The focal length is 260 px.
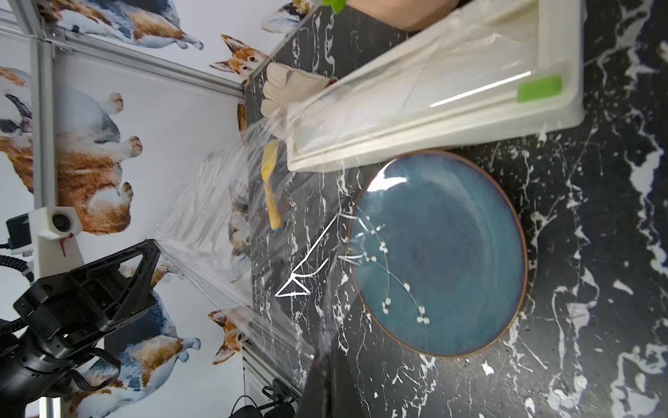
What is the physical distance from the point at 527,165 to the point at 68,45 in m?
0.862

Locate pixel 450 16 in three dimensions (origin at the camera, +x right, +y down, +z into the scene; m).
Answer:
(0.097, -0.150, 0.219)

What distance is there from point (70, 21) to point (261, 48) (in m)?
0.382

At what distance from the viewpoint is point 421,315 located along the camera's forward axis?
308mm

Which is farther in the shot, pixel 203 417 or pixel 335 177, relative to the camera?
pixel 203 417

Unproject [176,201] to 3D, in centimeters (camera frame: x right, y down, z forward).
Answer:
(-41.1, -1.8, 66.0)

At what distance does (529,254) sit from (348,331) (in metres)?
0.289

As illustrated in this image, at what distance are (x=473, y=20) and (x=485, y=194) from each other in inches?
5.40

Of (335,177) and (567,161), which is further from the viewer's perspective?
(335,177)

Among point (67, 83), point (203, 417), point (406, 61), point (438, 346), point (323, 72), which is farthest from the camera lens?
point (203, 417)

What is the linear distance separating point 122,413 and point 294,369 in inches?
17.63

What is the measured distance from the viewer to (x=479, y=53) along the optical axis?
207mm

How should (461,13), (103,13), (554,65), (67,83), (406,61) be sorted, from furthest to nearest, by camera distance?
1. (67,83)
2. (103,13)
3. (406,61)
4. (461,13)
5. (554,65)

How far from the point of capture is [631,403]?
191 mm

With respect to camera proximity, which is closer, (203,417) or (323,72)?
(323,72)

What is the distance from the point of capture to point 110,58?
0.602m

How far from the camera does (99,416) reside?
1.885ft

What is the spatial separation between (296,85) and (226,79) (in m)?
0.355

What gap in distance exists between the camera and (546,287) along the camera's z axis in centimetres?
23.1

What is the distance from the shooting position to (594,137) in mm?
210

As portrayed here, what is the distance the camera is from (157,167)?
2.204 ft

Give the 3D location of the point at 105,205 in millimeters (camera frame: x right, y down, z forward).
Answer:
(-548, -7, 605)

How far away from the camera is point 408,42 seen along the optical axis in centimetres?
25.0
